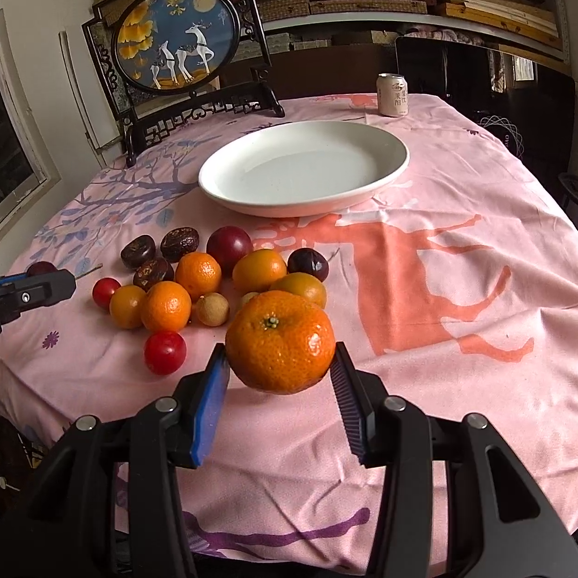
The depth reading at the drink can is 17.1 inches.
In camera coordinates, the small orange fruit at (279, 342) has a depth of 3.9 inches.
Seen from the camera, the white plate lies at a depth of 13.4 inches.
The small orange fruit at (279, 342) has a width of 1.6 inches.
